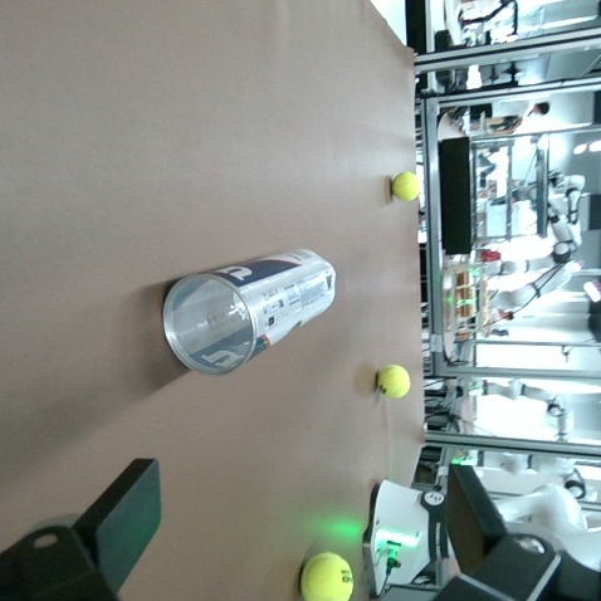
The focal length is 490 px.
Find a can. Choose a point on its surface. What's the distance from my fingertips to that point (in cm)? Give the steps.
Where the fingertips would meet: pixel (304, 491), depth ~ 16.4 cm
Can: pixel (249, 308), depth ~ 35.4 cm
Forward = object depth - fingertip depth = 35.4 - 16.4 = 19.0 cm
Right of the fingertips ~ -5.1 cm
Down from the fingertips ~ -6.1 cm
Total distance = sqrt(forward**2 + right**2 + down**2) = sqrt(19.0**2 + (-5.1)**2 + (-6.1)**2) = 20.6 cm
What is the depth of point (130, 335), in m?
0.33
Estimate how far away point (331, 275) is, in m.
0.52
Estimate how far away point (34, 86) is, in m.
0.26
